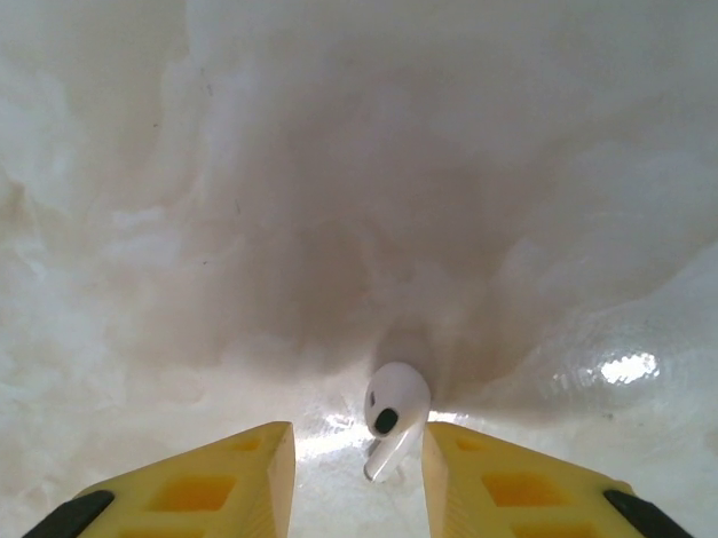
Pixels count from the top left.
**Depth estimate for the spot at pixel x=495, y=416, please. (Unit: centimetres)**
Approximately 10.0 cm.

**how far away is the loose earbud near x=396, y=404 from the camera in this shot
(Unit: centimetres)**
Approximately 9.3 cm.

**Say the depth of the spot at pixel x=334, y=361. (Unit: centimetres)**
Approximately 10.3 cm.

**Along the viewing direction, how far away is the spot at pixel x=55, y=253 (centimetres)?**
Approximately 10.8 cm.

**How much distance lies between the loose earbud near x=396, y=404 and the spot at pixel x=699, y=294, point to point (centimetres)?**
Approximately 6.2 cm.

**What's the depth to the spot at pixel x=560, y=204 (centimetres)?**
Approximately 8.5 cm.

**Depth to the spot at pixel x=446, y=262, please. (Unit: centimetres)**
Approximately 9.2 cm.

